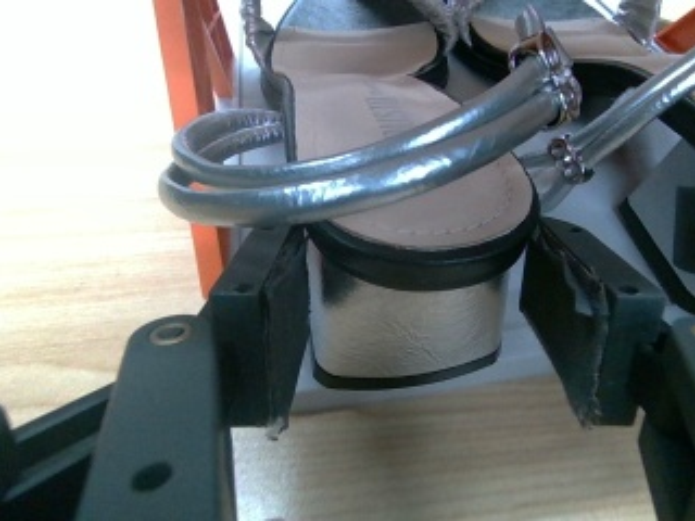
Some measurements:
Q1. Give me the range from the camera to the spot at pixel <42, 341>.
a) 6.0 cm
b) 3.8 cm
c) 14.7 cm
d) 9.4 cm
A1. c

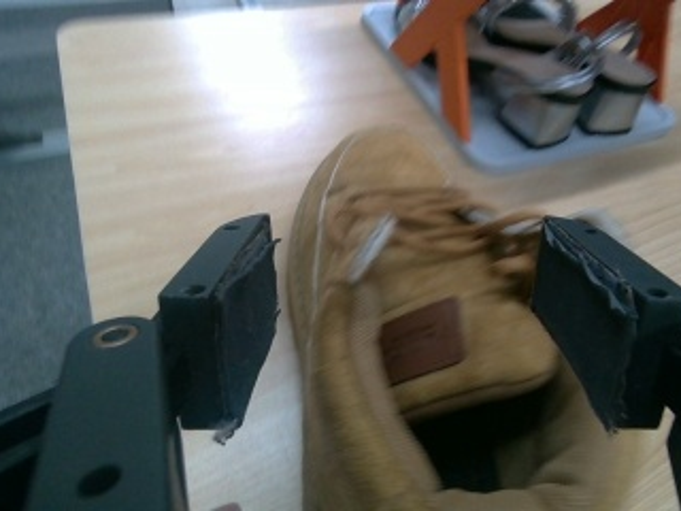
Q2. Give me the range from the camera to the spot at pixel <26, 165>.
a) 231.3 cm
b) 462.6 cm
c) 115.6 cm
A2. c

